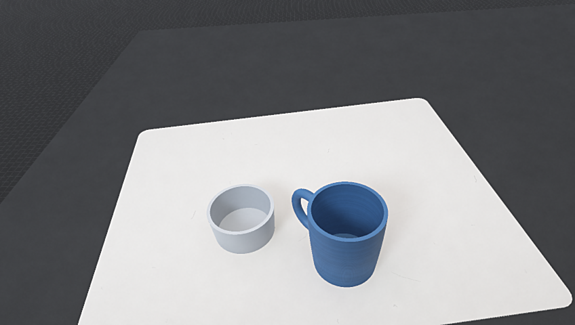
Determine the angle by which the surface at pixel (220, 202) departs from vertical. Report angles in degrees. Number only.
4

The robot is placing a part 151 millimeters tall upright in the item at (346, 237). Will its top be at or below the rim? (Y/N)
N

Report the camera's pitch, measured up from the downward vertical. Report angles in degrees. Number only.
49

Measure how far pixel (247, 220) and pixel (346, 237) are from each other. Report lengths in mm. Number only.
115

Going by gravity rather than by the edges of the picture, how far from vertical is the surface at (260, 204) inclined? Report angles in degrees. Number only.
4

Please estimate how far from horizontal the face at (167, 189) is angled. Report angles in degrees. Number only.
0

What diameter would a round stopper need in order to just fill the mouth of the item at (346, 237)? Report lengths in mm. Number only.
65

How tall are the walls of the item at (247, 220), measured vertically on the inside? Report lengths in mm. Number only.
34

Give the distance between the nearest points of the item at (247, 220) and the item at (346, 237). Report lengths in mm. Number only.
20

